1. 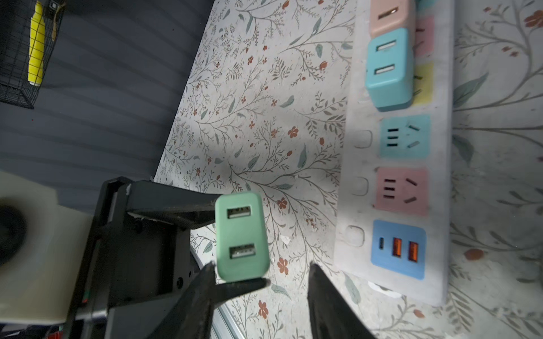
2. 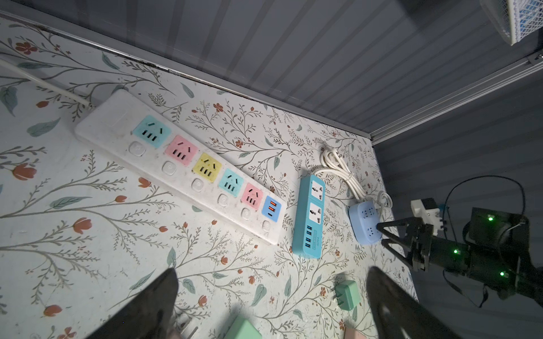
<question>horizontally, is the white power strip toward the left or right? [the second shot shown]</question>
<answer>Left</answer>
